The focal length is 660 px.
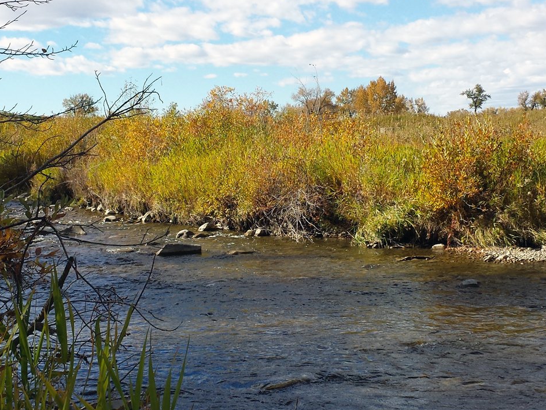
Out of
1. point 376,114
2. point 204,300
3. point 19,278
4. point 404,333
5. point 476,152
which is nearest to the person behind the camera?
point 19,278

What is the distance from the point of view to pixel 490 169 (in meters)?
11.1

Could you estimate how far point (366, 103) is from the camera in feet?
193

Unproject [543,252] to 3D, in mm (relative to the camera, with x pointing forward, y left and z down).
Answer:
(10300, -4162, 733)

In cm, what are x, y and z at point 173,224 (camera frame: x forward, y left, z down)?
(1527, 230, 45)

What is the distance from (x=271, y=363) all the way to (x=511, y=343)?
2267mm

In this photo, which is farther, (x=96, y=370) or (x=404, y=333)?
(x=404, y=333)

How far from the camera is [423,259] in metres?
10.5

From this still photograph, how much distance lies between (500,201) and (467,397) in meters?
6.67

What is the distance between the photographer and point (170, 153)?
18236mm

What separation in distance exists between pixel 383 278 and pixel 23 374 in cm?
701

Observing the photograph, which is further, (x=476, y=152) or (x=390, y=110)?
(x=390, y=110)

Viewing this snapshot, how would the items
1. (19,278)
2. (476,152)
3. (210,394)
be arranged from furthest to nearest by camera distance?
(476,152), (210,394), (19,278)

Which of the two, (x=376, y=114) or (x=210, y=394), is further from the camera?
(x=376, y=114)

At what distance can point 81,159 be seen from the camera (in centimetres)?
1926

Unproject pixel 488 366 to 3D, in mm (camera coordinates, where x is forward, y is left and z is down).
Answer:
(5506, -1774, 1331)

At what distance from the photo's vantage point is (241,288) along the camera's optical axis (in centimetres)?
867

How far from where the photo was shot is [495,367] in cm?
549

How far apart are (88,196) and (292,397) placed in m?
16.1

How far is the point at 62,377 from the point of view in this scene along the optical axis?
4154 mm

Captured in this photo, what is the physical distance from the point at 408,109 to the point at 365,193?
3570 centimetres

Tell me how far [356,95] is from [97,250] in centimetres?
5414

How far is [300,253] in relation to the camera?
11.3 metres
